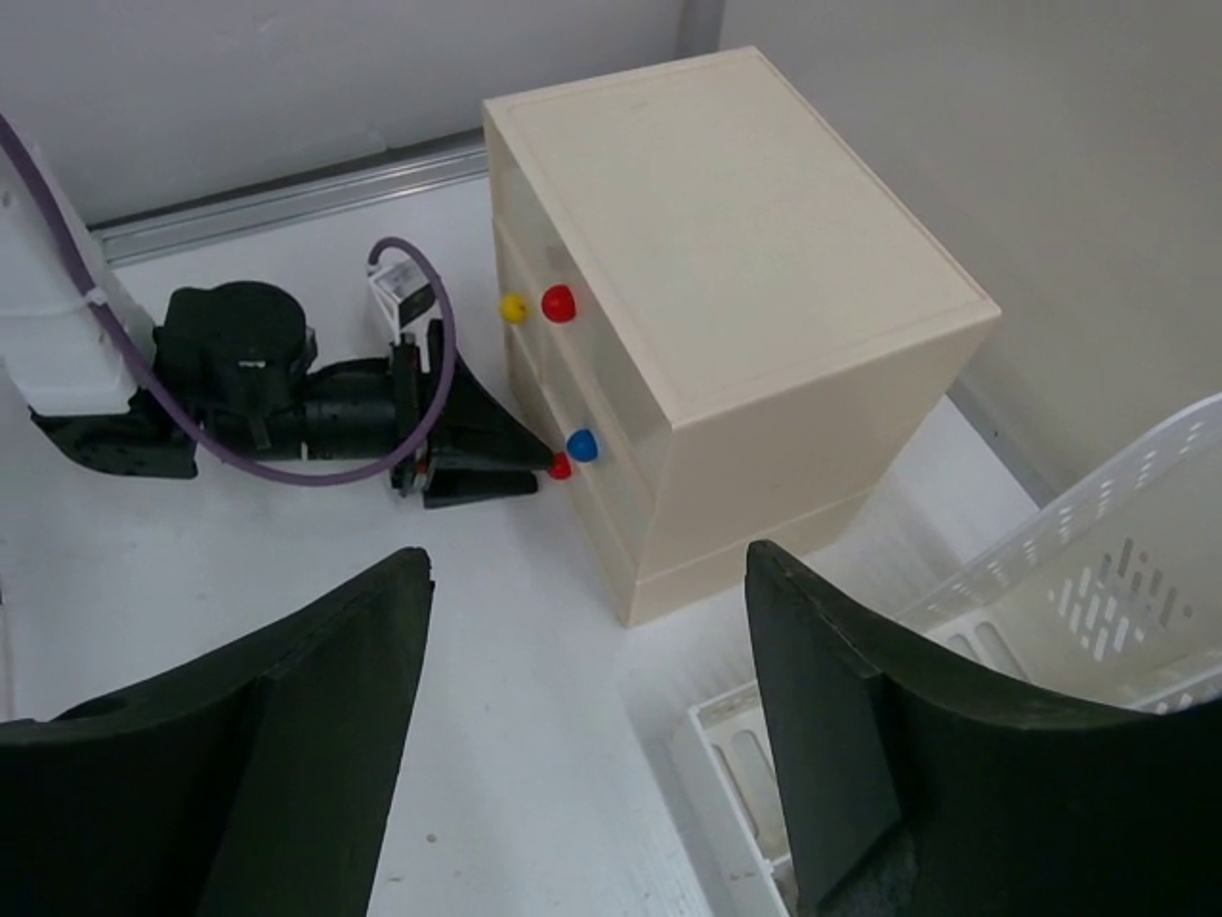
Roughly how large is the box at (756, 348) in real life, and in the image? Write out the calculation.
True size ≈ 30.9 cm
Opposite edges: (626, 73), (841, 529)
Size in pixels = sqrt((841 - 626)^2 + (529 - 73)^2) = 504 px
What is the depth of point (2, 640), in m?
0.47
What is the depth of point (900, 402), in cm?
37.1
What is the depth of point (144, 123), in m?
0.68
